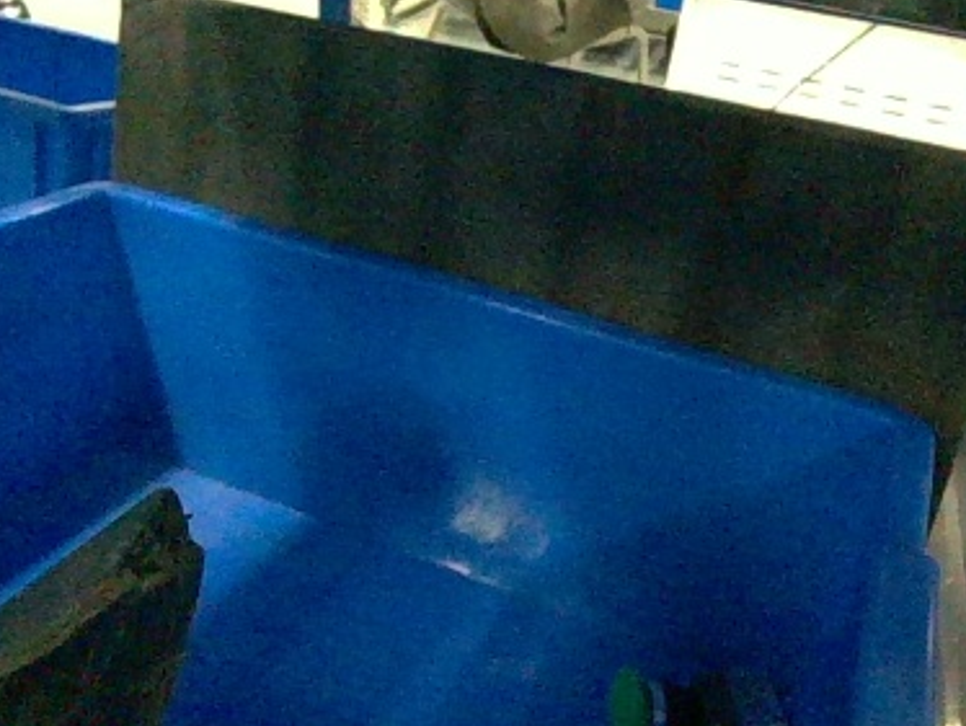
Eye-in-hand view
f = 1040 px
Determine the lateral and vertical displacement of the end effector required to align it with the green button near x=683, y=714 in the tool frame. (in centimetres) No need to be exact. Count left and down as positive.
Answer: [-6, 33]
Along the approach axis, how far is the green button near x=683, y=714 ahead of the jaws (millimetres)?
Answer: 236
